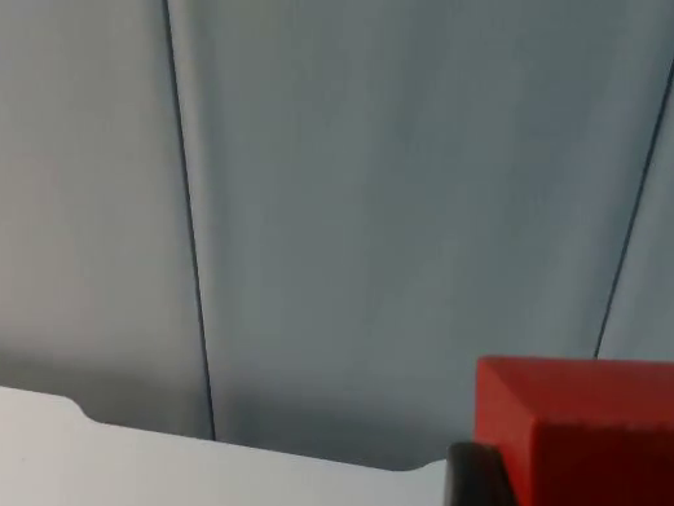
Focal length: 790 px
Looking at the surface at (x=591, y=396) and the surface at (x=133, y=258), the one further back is the surface at (x=133, y=258).
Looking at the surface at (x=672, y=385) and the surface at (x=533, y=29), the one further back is the surface at (x=533, y=29).
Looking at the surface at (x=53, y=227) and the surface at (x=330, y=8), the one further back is the surface at (x=53, y=227).
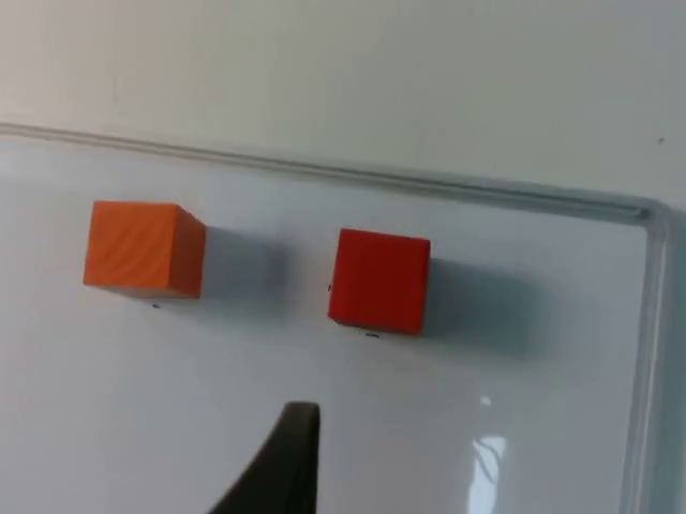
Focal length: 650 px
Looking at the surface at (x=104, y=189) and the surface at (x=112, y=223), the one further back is the surface at (x=104, y=189).
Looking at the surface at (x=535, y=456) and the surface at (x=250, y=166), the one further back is the surface at (x=250, y=166).
